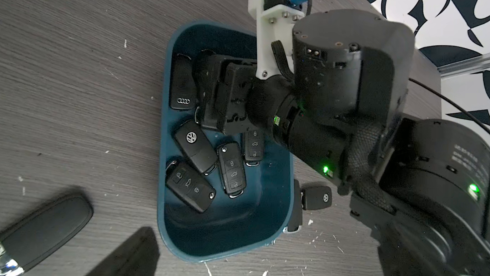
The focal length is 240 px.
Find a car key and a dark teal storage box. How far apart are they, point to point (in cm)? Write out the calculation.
Car key: at (232, 171), depth ≈ 32.0 cm
Dark teal storage box: at (242, 223), depth ≈ 31.7 cm
Difference across the image ≈ 6.5 cm
Depth difference = 32.0 - 31.7 = 0.3 cm
Total distance = √(difference across the image² + depth difference²) = √(6.5² + 0.3²) = 6.5 cm
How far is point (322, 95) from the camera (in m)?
0.145
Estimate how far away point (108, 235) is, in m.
0.253
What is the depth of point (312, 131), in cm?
18.0
